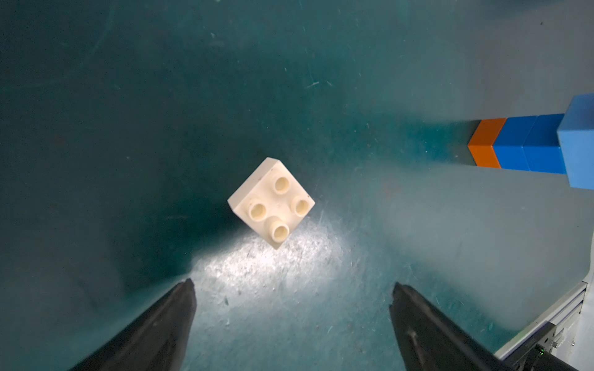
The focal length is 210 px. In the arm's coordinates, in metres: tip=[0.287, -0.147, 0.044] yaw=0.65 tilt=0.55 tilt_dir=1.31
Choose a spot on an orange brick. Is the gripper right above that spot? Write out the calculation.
Orange brick: pixel (483, 139)
Where the gripper would land: (270, 261)
Error right in the picture ≈ 0.198 m
Error up in the picture ≈ 0.071 m
Picture right, in the arm's axes = (cos(yaw), sin(yaw)) = (cos(0.65), sin(0.65)) = (0.796, 0.605)
Picture up, in the arm's axes = (-sin(yaw), cos(yaw)) = (-0.605, 0.796)
Move = error right × picture right + error up × picture up = 0.198 × (0.796, 0.605) + 0.071 × (-0.605, 0.796) = (0.115, 0.176) m
Target = tip + move = (0.287, -0.147) + (0.115, 0.176) = (0.402, 0.029) m
Length of the move = √(0.115² + 0.176²) = 0.210 m
Lined up (within 0.02 m)? 0.210 ≥ 0.02, so no
